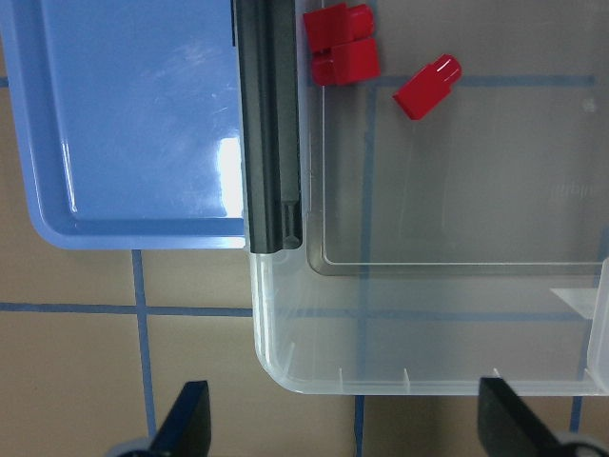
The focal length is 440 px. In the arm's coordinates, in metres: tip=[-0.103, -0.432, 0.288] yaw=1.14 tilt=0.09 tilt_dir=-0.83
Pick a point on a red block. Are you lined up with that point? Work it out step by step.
Red block: at (428, 88)
Spot straight below the gripper: (331, 229)
Offset right in the image ≈ 0.083 m
Offset up in the image ≈ 0.130 m
Image right, in the arm's axes = (cos(yaw), sin(yaw)) = (cos(1.14), sin(1.14)) = (0.418, 0.909)
Image up, in the arm's axes = (-sin(yaw), cos(yaw)) = (-0.909, 0.418)
Move = offset right × image right + offset up × image up = 0.083 × (0.418, 0.909) + 0.130 × (-0.909, 0.418) = (-0.083, 0.130) m
Target = tip + move = (-0.103, -0.432) + (-0.083, 0.130) = (-0.186, -0.302) m
Length of the move = √((-0.083)² + 0.130²) = 0.154 m
Lined up (within 0.02 m)? 0.154 ≥ 0.02, so no
